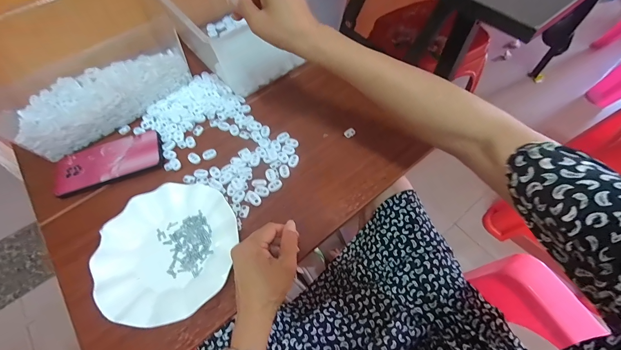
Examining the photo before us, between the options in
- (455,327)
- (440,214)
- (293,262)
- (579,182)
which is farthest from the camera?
(440,214)

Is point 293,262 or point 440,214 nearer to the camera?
point 293,262

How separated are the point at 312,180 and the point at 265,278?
0.175 m

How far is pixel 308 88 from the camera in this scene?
0.547 m

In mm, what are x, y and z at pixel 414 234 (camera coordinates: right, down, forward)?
(183, 106, 507)

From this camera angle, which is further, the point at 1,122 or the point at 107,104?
the point at 1,122

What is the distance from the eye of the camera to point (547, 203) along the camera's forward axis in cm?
23.0

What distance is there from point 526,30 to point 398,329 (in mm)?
404

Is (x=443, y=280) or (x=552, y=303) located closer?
(x=552, y=303)

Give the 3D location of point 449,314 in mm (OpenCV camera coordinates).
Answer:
(204, 205, 421)

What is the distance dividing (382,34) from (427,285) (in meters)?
0.670

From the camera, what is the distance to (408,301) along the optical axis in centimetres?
45.5

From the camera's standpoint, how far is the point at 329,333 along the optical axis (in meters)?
0.455

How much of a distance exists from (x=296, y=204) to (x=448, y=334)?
0.942 ft

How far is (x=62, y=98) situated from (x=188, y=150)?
0.910 ft

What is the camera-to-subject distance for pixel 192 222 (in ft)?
1.367

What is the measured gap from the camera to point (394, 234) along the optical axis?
52.2 centimetres

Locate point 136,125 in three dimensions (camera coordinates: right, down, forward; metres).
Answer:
(-0.313, -0.089, 0.517)

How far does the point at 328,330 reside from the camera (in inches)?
17.97

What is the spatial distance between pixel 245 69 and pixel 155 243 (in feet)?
1.178

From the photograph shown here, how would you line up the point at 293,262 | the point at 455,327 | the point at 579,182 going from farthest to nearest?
the point at 455,327 → the point at 293,262 → the point at 579,182

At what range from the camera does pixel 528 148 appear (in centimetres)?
26.2

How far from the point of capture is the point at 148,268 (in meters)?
0.384
